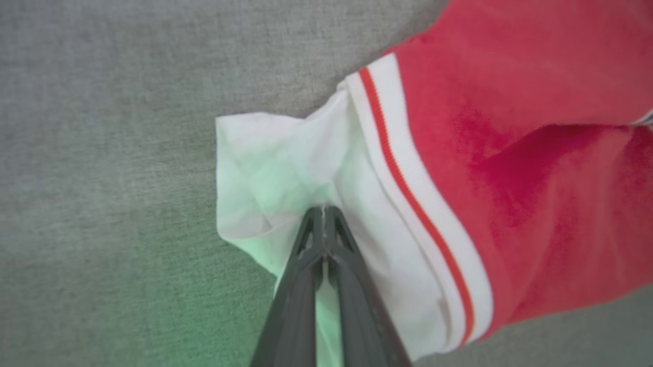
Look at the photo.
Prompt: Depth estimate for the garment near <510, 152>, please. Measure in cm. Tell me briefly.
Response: It's about 11 centimeters away.

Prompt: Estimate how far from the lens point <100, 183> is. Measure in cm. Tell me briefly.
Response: About 9 centimeters.

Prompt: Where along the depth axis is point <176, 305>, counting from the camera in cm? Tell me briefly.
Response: That's 9 centimeters.

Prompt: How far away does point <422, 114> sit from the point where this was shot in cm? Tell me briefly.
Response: Around 10 centimeters.

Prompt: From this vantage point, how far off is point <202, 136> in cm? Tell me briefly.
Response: Its depth is about 9 centimeters.

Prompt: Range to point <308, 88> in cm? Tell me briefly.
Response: 10 centimeters from the camera.

